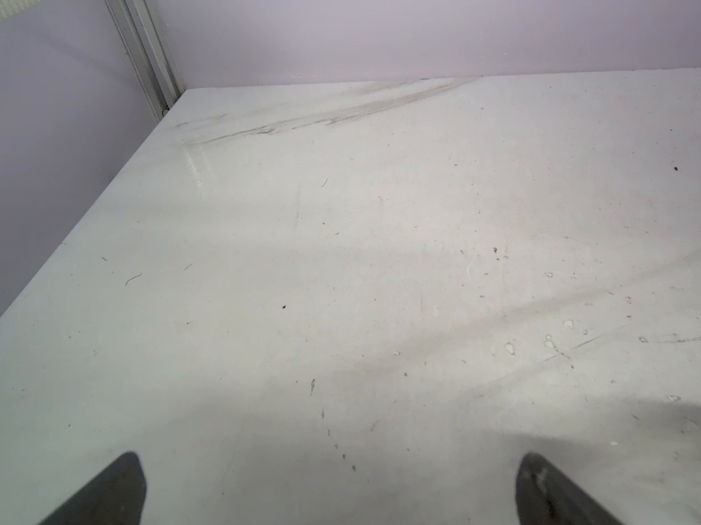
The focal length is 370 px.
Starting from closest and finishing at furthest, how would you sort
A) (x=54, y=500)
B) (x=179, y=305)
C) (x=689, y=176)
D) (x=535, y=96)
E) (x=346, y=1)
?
1. (x=54, y=500)
2. (x=179, y=305)
3. (x=689, y=176)
4. (x=535, y=96)
5. (x=346, y=1)

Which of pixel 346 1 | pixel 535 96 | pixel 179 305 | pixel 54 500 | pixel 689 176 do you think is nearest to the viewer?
pixel 54 500

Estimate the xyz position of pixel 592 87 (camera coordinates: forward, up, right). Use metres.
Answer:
(0.336, 0.144, 0.212)

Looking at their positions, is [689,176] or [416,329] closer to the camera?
[416,329]

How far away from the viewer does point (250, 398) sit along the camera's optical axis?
17.4 centimetres

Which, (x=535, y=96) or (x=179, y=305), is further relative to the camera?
(x=535, y=96)

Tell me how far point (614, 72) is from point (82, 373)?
1.545ft

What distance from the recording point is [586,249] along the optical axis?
0.218 metres

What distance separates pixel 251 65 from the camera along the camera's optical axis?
1.371 feet

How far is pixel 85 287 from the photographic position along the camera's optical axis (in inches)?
9.00

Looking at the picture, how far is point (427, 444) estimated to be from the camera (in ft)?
0.513

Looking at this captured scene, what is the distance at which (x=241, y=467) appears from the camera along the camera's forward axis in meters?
0.155

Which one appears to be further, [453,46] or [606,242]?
[453,46]

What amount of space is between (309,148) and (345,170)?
47 mm

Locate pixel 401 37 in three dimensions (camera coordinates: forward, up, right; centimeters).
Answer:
(38.2, 21.5, 5.0)

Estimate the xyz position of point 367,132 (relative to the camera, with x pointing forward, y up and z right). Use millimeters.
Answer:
(319, 104, 14)

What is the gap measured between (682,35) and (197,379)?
49.2 cm

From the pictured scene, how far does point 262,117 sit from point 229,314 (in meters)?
0.215

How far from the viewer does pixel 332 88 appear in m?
0.380

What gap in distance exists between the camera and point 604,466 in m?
0.147

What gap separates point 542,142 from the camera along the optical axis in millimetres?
288

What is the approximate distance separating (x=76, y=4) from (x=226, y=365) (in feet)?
1.133

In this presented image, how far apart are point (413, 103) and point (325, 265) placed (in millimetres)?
196
